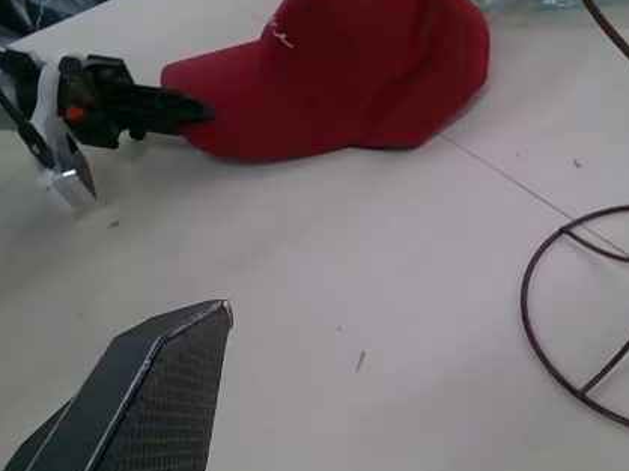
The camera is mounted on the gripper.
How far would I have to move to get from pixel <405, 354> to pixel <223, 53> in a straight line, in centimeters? 28.3 centimeters
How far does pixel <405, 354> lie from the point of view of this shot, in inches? 12.6 inches
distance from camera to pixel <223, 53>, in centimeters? 47.4 centimeters
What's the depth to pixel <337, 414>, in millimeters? 301 millimeters
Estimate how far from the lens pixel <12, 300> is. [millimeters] 406 millimeters
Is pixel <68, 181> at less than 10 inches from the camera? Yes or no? no
